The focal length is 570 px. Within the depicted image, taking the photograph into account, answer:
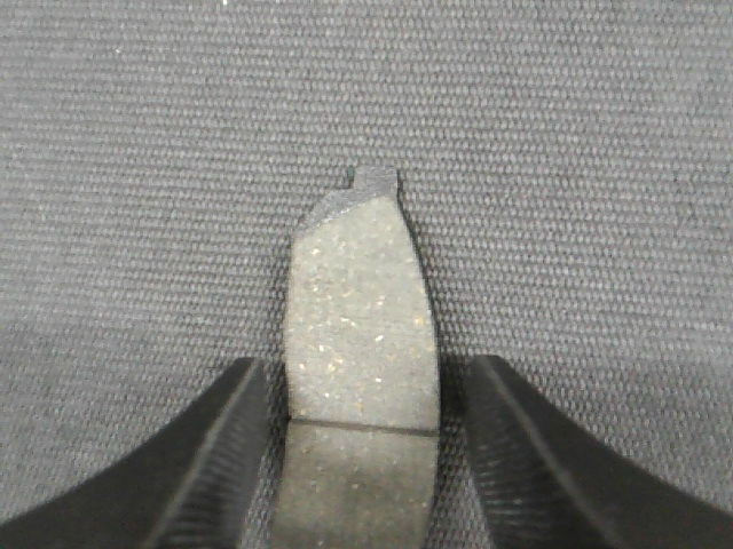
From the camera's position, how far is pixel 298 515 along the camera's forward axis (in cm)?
11.5

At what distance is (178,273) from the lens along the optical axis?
0.14 m

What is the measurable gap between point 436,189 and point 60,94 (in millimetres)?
98

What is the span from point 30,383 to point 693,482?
0.533 ft

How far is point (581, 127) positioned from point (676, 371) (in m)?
0.06

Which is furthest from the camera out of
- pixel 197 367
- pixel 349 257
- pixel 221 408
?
pixel 197 367

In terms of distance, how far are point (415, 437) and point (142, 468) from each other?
0.186 ft

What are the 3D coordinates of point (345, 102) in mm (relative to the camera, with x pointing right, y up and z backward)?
(-5, 37, -138)

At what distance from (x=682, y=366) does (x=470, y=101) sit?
79 mm

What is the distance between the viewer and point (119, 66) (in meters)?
0.14

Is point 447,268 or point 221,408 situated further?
point 447,268

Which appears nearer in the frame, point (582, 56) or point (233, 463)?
point (233, 463)

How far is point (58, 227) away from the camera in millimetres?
144

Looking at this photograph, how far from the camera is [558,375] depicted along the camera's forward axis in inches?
5.24

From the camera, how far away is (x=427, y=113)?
0.14m

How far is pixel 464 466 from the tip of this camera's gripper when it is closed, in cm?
3.2

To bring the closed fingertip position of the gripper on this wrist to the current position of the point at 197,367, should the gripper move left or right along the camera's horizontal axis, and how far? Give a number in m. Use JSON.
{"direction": "left", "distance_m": 0.042}

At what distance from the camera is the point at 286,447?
0.386 ft

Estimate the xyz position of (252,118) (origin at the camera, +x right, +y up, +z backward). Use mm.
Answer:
(-28, 34, -140)

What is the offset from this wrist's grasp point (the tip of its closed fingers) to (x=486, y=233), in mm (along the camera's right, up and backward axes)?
(28, 35, -14)

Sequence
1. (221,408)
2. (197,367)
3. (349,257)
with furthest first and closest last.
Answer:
(197,367), (349,257), (221,408)

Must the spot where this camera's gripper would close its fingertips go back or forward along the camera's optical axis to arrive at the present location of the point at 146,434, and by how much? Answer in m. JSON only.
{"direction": "forward", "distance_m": 0.022}

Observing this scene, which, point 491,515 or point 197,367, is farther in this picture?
point 197,367

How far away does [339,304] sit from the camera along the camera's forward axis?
0.12 metres

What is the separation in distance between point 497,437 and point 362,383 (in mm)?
30

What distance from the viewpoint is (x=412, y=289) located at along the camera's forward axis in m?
0.12

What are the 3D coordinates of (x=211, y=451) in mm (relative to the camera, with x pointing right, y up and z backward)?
(-23, -29, -83)
